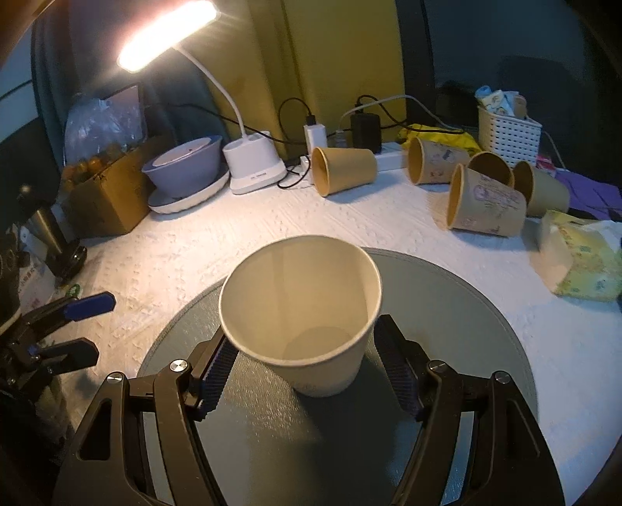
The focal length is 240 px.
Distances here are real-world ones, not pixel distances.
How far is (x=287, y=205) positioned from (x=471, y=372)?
291mm

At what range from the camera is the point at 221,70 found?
294mm

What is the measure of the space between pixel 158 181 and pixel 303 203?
26.3cm

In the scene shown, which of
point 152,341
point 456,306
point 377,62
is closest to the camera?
point 456,306

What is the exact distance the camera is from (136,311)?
8.48 inches

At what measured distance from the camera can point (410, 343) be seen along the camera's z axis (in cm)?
8.6

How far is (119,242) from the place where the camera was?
34.2cm

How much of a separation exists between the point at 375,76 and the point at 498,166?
23.6cm

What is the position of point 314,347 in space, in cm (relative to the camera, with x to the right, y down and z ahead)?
(0.4, 6.0, 14.7)

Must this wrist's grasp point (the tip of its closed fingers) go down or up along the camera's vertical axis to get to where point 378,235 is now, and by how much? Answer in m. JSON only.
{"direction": "up", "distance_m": 0.057}

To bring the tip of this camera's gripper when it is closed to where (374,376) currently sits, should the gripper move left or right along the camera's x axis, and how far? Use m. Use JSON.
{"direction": "right", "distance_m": 0.042}

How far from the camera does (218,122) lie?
38.7cm

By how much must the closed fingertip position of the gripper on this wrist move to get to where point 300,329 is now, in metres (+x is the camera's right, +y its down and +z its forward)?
(-0.006, 0.012, 0.021)

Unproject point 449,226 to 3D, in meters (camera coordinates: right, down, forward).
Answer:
(0.150, -0.030, 0.220)

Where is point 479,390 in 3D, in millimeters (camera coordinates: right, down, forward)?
(61, 48, 58)

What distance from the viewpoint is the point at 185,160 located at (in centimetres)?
32.7

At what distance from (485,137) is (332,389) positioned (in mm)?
411

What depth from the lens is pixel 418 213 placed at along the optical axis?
26.5 centimetres

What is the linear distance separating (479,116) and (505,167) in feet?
0.502

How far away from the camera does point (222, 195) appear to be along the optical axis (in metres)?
0.394

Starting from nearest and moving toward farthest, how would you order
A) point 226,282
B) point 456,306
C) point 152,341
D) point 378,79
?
point 226,282 → point 456,306 → point 152,341 → point 378,79

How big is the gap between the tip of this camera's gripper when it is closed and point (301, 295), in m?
0.016

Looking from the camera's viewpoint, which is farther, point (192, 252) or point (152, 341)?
point (192, 252)

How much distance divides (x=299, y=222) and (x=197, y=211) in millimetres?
192

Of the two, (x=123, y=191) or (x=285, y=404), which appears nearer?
(x=285, y=404)

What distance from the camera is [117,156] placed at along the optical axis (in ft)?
1.066

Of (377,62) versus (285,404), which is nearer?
(285,404)
